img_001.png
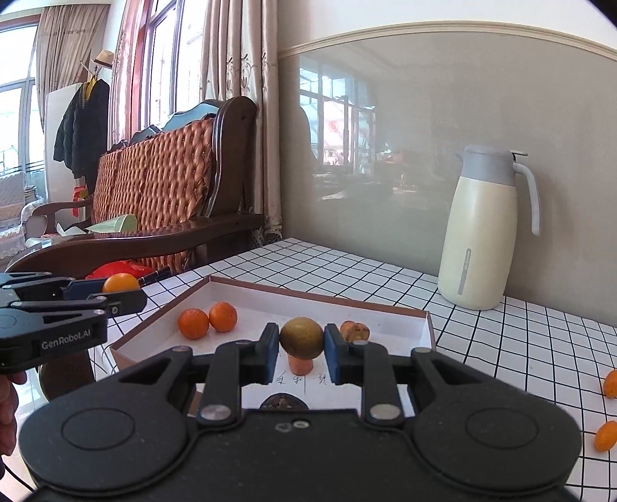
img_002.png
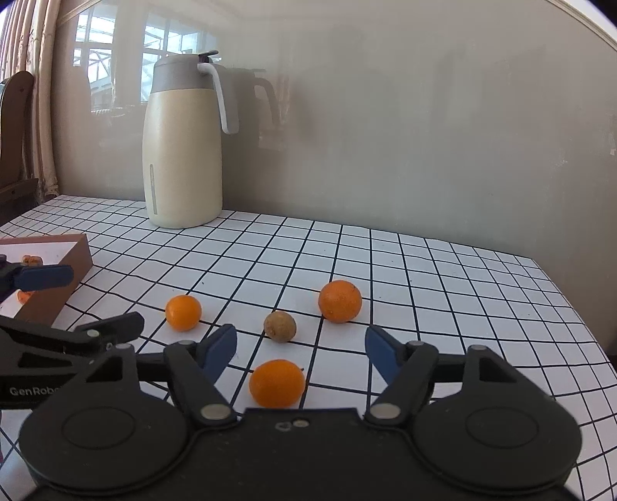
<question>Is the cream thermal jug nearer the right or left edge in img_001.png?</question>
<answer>right</answer>
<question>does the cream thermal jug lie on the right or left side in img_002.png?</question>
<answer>left</answer>
